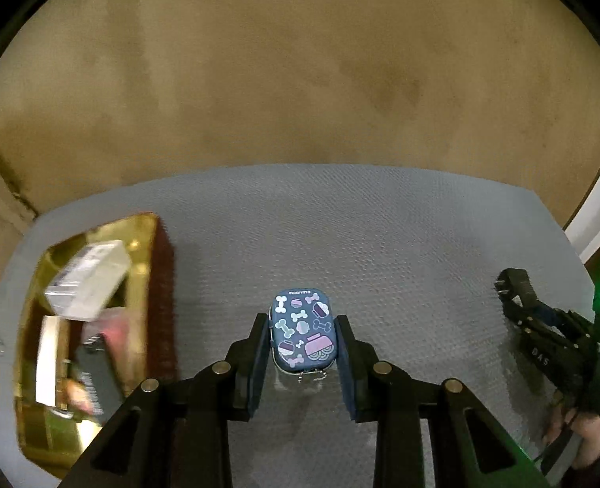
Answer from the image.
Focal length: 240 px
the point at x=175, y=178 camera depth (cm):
33.3
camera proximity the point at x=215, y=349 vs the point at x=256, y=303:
point at x=215, y=349
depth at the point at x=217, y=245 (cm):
25.6
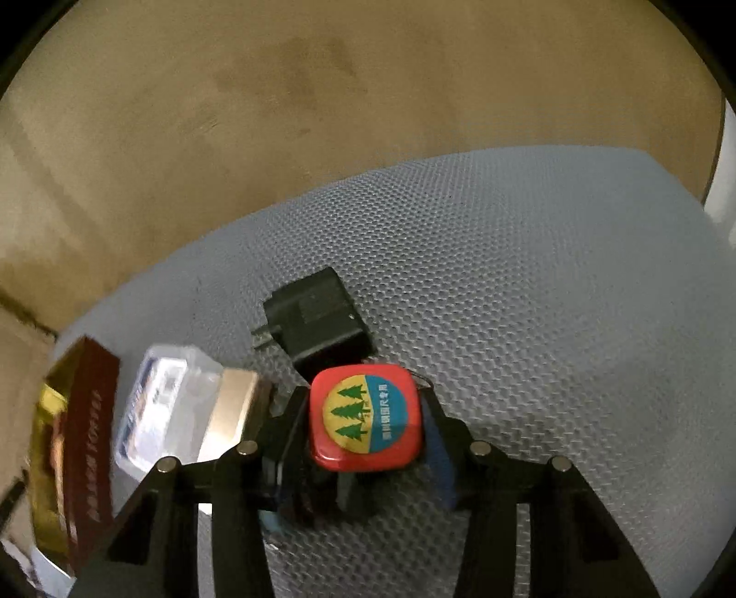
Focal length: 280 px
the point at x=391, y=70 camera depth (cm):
17.9
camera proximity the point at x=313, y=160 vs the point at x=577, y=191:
point at x=577, y=191
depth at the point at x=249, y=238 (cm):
24.4
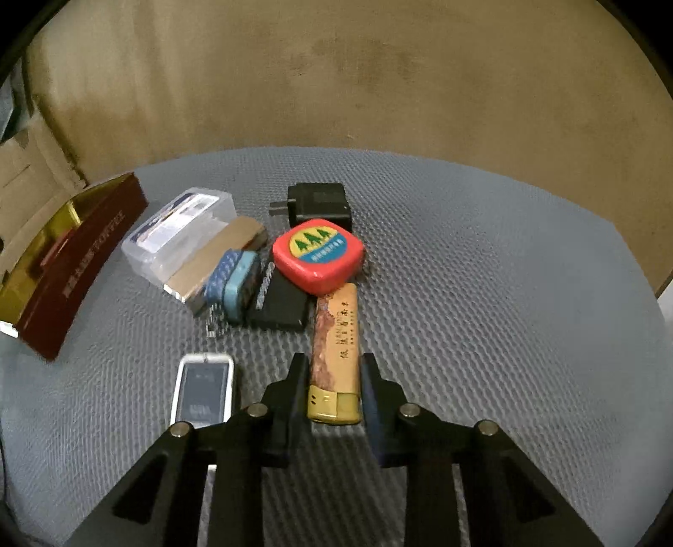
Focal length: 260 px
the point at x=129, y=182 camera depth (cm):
22.6
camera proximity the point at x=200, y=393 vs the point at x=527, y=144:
point at x=200, y=393
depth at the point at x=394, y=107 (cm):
28.3
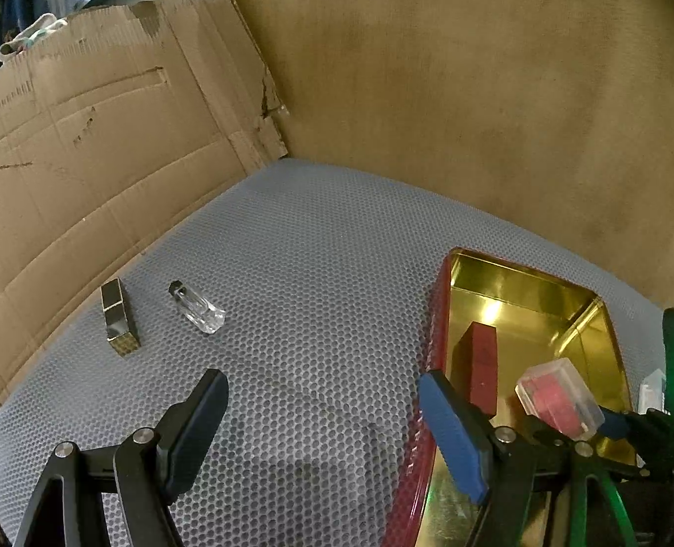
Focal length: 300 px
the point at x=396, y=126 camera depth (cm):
34.8
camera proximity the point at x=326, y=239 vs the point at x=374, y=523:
point at x=374, y=523
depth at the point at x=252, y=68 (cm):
34.5
